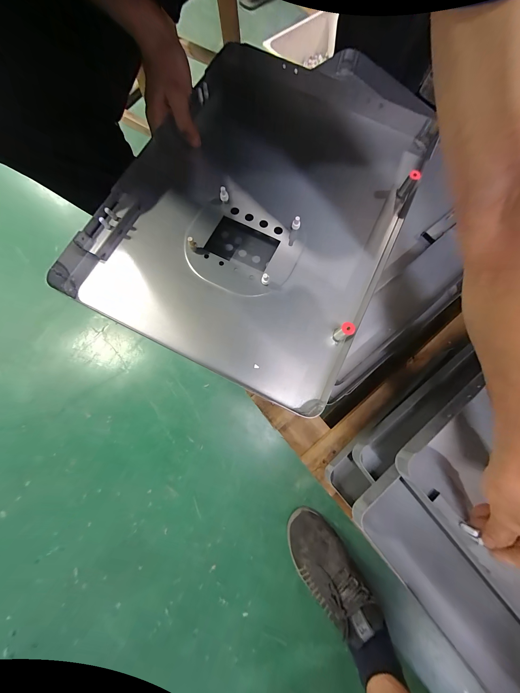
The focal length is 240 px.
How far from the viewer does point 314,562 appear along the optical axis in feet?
1.528

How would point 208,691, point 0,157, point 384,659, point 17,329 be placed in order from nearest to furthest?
point 0,157, point 384,659, point 208,691, point 17,329

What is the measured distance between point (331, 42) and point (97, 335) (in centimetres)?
114.0

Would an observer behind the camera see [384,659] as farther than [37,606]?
No

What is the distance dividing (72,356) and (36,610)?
0.526 m

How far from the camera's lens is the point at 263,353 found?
285 mm

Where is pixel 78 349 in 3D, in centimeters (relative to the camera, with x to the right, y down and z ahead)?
(-45.9, 0.9, 59.7)

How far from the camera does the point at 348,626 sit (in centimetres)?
40.8

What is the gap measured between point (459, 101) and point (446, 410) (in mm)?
320

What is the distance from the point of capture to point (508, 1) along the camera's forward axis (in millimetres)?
112

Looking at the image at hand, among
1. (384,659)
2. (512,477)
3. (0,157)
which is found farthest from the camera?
(384,659)

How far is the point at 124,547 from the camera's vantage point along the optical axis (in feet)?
1.680

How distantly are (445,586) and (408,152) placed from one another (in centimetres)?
61.3

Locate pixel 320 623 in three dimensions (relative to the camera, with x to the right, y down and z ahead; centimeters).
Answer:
(12.4, 56.6, 48.2)

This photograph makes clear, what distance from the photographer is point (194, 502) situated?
0.527 metres

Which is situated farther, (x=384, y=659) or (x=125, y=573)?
(x=125, y=573)

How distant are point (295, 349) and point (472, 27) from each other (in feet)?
0.817

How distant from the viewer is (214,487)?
20.98 inches

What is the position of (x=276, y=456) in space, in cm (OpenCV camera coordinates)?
(3.9, 25.7, 55.0)

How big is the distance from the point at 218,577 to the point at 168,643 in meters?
0.147

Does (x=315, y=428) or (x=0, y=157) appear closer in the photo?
(x=0, y=157)

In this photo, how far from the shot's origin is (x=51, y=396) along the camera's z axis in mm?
562

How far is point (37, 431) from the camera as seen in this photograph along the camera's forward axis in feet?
1.787
